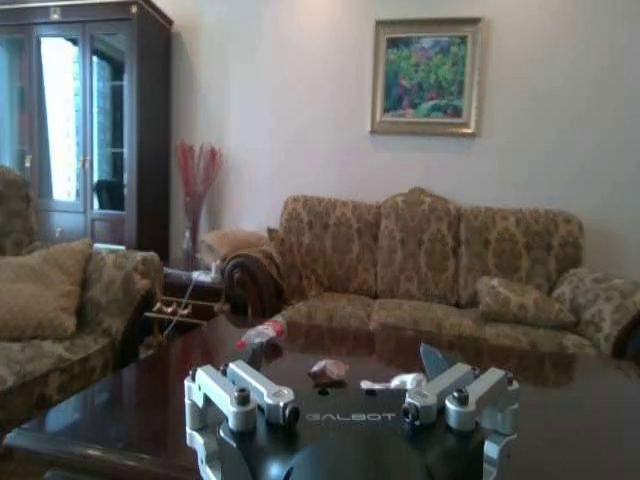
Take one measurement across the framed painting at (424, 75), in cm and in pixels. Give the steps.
Physical size ≈ 76.4 cm
Edges: (374, 74), (478, 77)
Size in pixels = sqrt((478 - 374)^2 + (77 - 74)^2) = 104 px
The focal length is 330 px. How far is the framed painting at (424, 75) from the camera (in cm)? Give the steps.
Distance from the camera = focal length * physical size / size in pixels = 330 * 76.4 / 104 = 242.4 cm
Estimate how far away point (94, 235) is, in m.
2.583
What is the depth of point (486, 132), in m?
2.407
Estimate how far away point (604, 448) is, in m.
0.663
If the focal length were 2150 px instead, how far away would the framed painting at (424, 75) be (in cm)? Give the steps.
Distance from the camera = focal length * physical size / size in pixels = 2150 * 76.4 / 104 = 1579.4 cm
